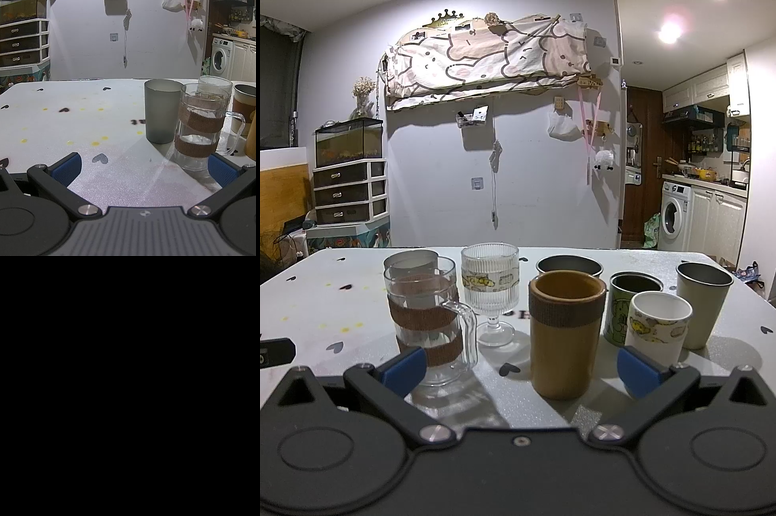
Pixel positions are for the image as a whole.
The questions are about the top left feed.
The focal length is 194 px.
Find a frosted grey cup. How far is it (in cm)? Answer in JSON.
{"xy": [161, 111], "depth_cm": 33.5}
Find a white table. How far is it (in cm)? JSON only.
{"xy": [47, 127], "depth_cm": 39.9}
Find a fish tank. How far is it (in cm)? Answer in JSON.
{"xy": [22, 9], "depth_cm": 87.2}
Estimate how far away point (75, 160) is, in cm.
12.3
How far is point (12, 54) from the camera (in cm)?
93.8
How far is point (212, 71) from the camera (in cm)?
316.8
